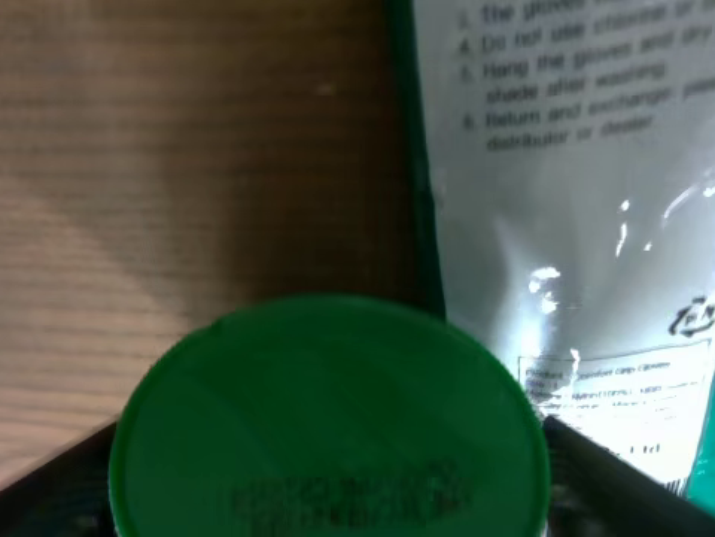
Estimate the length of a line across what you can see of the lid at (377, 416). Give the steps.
True size ≈ 6.2 cm
Edges: (122, 416), (534, 416)
Apparent size = 534 - 122 = 412 px
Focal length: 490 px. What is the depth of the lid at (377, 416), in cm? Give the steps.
Distance = focal length × true size / apparent size = 490 × 6.2 / 412 = 7.4 cm
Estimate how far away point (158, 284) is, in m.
0.107
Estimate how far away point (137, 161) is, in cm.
9.2
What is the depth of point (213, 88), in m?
0.084
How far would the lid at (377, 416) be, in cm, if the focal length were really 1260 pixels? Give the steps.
Distance = focal length × true size / apparent size = 1260 × 6.2 / 412 = 19.0 cm
